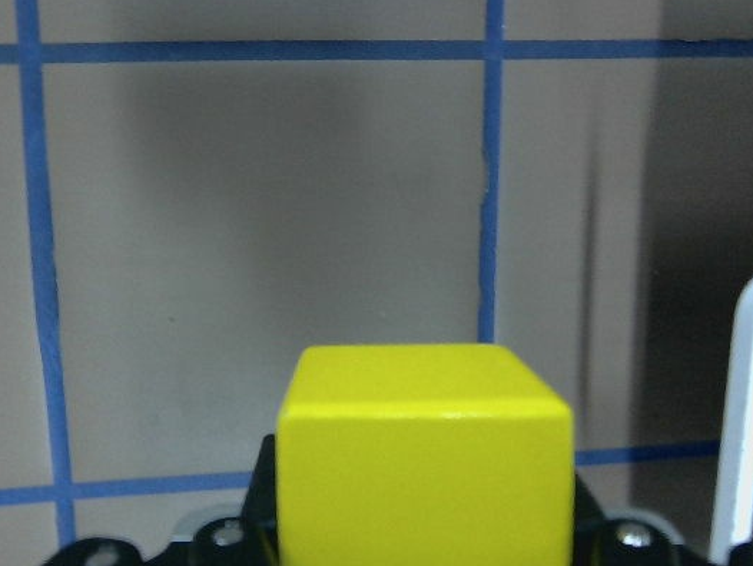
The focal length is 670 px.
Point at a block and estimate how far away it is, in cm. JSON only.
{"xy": [427, 463], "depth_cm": 11.8}
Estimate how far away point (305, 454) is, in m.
0.12
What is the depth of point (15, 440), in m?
0.37
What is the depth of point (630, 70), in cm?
37.2
